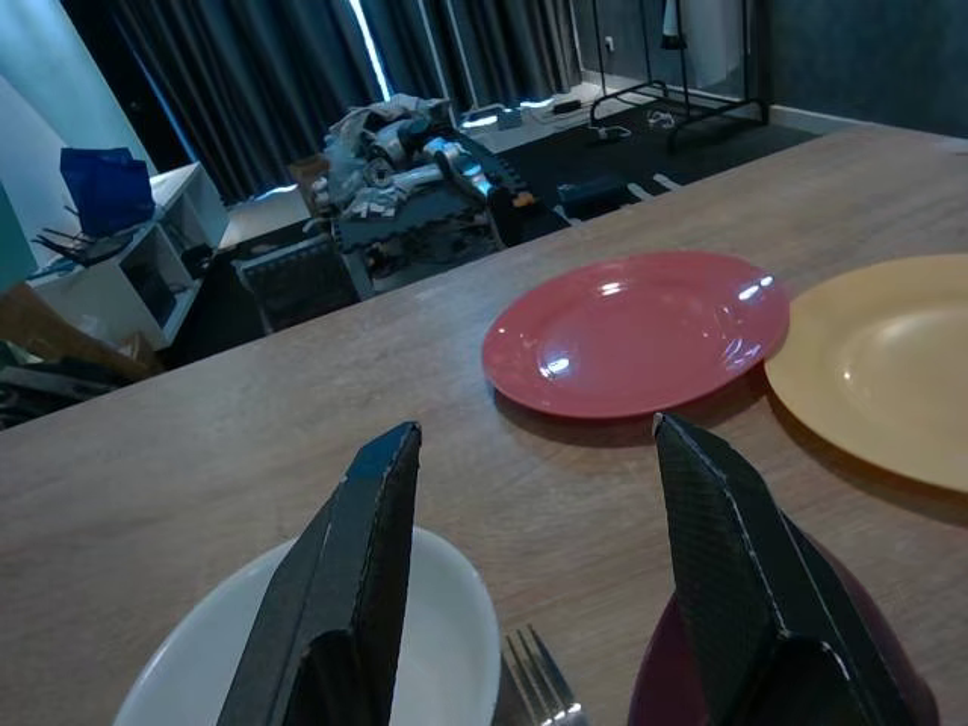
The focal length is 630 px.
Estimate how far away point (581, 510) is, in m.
0.320
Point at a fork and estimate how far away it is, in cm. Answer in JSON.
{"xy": [536, 673], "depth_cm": 25.5}
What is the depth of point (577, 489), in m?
0.334
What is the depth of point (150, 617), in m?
0.345
